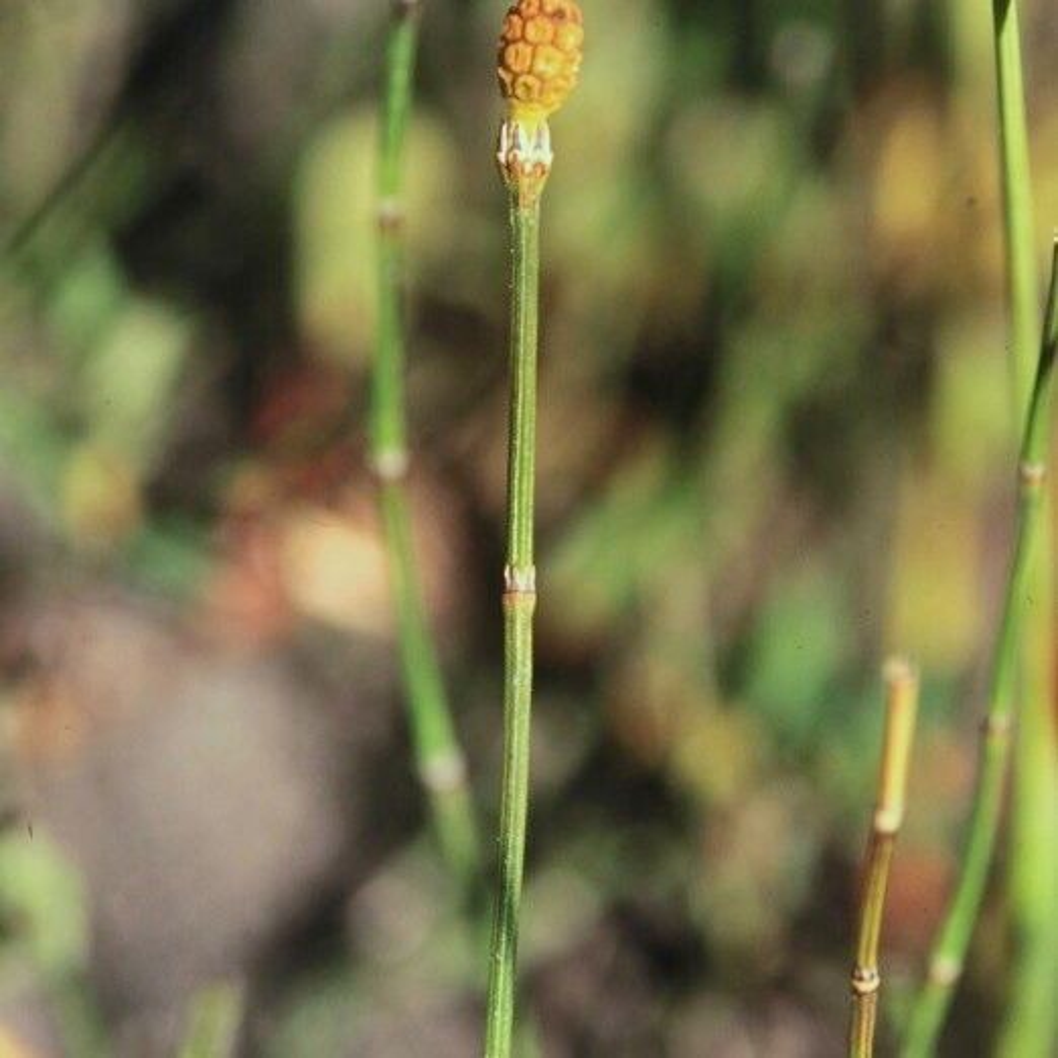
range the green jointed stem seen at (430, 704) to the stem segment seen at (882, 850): 0.077 m
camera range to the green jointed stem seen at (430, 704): 0.313 m
